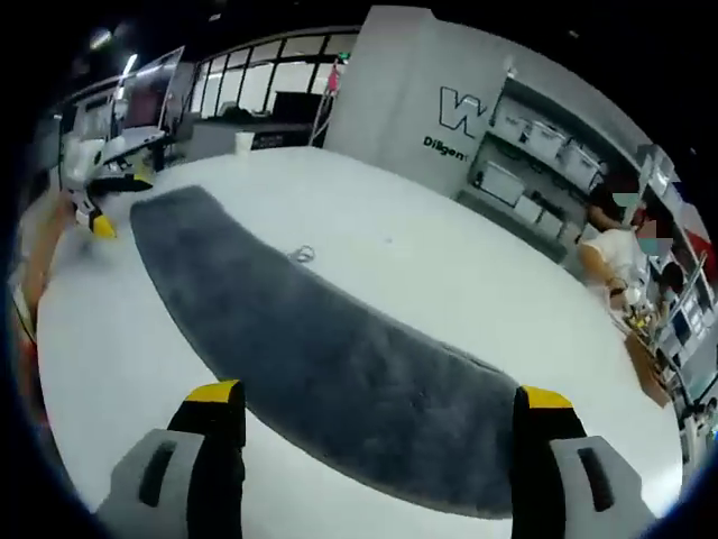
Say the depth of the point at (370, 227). 0.458 meters
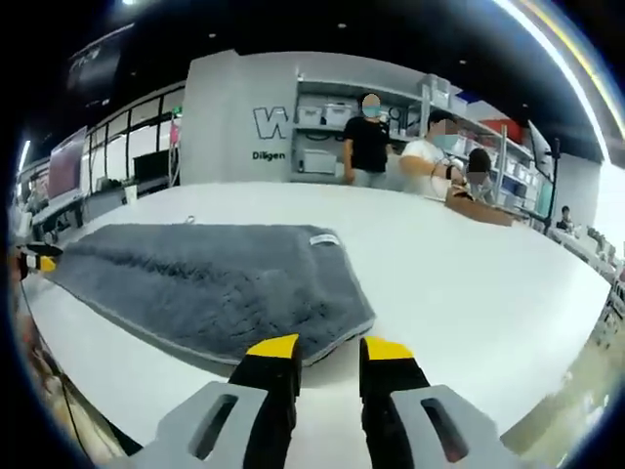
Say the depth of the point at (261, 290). 0.226 meters
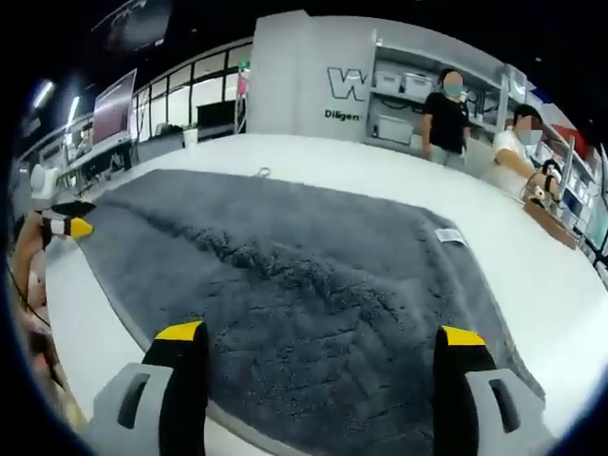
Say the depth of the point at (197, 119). 3.139 meters
